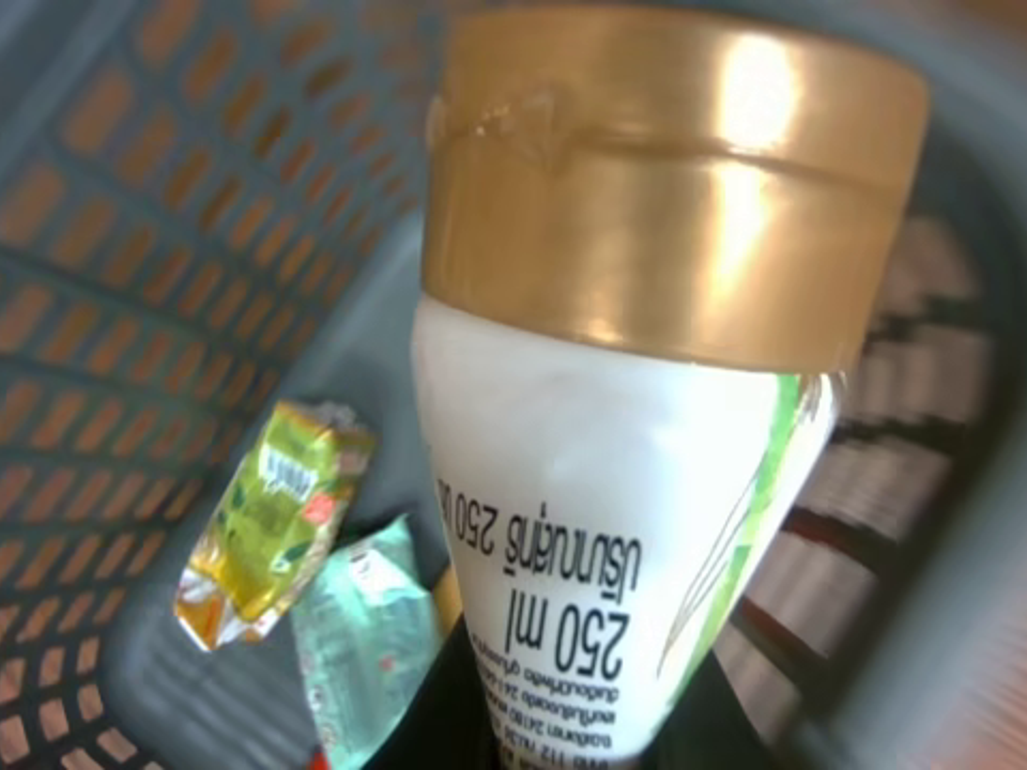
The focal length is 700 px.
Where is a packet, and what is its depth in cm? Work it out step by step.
Pixel: (266, 537)
Edges: (208, 649), (337, 405)
Size in the image = sqrt((337 - 208)^2 + (649 - 405)^2) = 276 px
Real size: about 14.1 cm
Depth = focal length * real size / size in the image = 700 * 14.1 / 276 = 35.8 cm
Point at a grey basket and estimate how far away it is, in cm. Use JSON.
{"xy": [148, 159], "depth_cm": 24.2}
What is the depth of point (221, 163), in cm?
27.0
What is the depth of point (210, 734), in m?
0.397
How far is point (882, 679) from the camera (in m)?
0.153
